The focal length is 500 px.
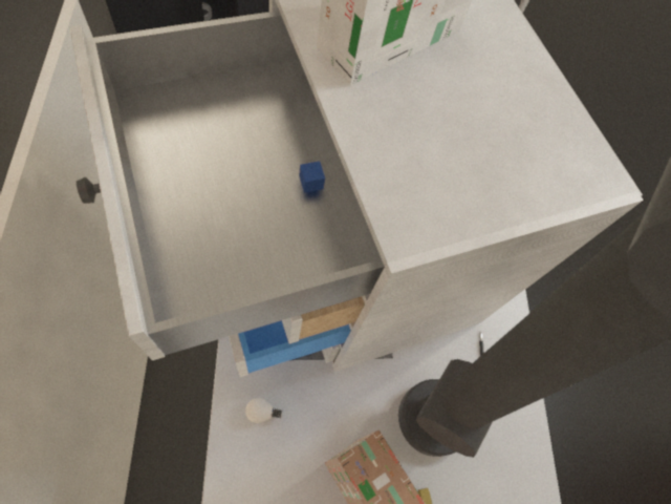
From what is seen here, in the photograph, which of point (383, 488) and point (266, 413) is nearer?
point (383, 488)

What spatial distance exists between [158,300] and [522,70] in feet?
1.551

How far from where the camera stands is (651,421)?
1.668 meters

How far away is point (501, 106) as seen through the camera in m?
0.543

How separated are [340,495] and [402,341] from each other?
25.2cm

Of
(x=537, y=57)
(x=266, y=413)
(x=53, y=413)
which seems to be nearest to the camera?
(x=537, y=57)

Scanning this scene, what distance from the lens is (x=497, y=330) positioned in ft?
2.977

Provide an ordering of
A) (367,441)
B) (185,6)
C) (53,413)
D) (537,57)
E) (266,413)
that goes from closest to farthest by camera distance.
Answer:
(537,57) < (367,441) < (266,413) < (53,413) < (185,6)

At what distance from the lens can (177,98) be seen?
24.64 inches

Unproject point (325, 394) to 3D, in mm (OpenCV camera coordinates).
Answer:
(-17, 236, 824)

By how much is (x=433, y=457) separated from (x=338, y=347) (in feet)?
0.814

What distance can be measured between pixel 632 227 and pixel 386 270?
21.1 cm

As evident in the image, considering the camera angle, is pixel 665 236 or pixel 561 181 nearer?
pixel 665 236

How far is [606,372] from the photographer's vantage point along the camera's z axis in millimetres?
1723

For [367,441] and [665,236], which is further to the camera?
[367,441]

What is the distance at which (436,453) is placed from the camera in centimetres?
77.3

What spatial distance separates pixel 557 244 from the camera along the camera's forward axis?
0.557m

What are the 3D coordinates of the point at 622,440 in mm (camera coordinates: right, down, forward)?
(940, 617, 1630)

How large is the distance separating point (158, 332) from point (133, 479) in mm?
1223

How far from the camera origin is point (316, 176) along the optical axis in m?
0.572

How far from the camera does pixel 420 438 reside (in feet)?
2.556

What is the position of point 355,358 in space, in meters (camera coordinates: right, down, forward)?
(0.033, 0.170, 0.793)

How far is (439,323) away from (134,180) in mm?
479
